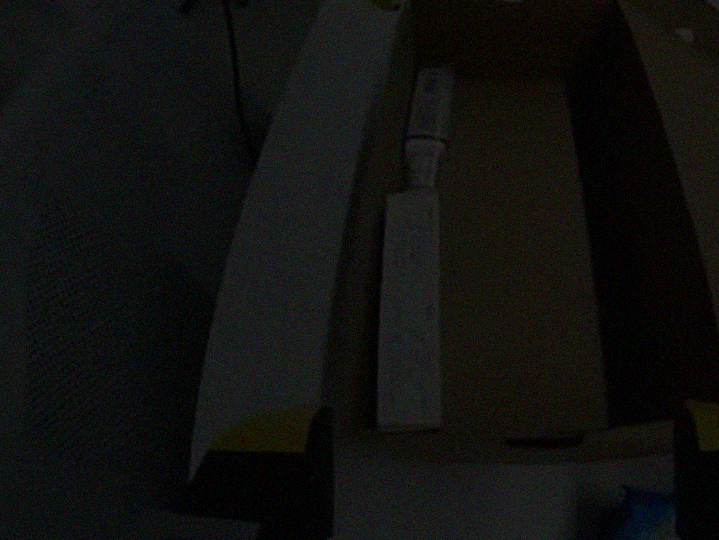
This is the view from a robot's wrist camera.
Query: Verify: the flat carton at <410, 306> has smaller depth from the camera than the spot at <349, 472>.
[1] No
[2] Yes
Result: 2
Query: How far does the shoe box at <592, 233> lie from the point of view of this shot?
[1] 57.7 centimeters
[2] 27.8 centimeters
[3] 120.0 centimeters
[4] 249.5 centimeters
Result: 2
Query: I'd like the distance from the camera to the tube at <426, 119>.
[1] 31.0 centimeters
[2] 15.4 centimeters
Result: 1
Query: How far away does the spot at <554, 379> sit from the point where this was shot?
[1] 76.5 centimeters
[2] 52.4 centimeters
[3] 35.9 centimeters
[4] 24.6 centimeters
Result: 4
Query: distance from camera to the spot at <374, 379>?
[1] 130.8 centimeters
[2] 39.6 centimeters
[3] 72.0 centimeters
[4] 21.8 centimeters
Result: 4
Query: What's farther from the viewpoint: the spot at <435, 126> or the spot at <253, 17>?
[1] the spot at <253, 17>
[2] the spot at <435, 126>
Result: 1
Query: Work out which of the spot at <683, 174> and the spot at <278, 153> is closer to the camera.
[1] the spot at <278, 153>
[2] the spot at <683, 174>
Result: 2
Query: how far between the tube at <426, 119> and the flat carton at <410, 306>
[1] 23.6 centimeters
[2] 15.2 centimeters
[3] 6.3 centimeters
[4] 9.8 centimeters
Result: 2
